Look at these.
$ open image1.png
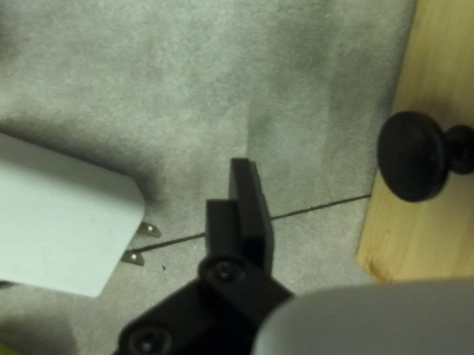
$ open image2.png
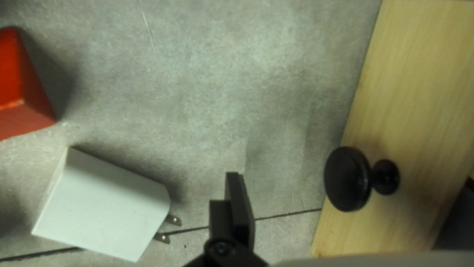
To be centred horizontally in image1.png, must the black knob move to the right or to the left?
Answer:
left
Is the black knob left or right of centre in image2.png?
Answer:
right
